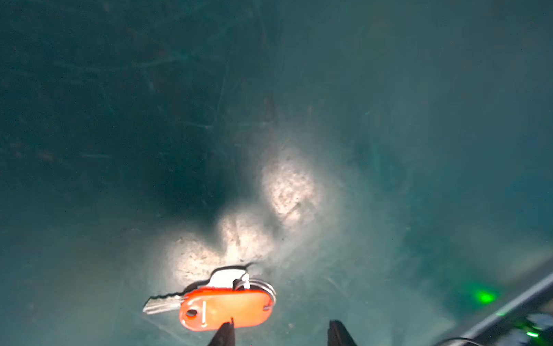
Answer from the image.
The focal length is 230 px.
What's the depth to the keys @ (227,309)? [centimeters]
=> 11.9 centimeters, roughly.
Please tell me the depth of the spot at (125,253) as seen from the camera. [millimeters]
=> Maybe 100 millimeters.
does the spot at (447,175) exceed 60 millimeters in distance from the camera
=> yes
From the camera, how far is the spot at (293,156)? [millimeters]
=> Maybe 106 millimeters.
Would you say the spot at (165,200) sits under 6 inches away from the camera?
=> yes
